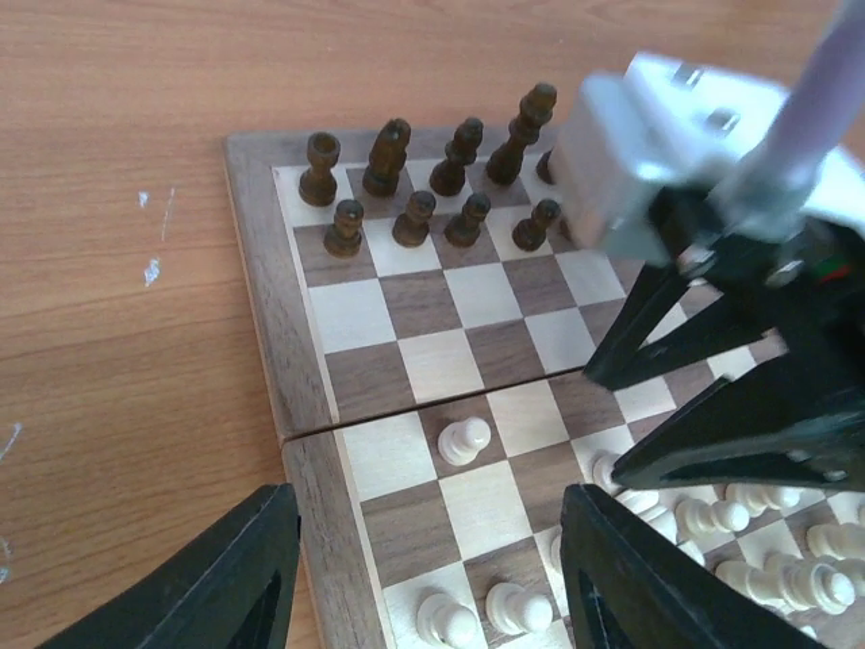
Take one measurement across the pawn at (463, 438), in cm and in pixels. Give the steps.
Real span ≈ 1.5 cm
Opposite edges: (450, 425), (477, 452)
Apparent span = √((477 − 450)² + (452 − 425)²) = 38 px
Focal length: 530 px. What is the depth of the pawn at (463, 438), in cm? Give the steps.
Distance = focal length × real span ÷ apparent span = 530 × 1.5 ÷ 38 = 20.9 cm
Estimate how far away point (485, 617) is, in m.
0.184
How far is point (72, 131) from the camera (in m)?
0.245
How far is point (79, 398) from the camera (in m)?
0.200
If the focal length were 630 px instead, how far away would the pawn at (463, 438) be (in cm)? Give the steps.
Distance = focal length × real span ÷ apparent span = 630 × 1.5 ÷ 38 = 24.9 cm
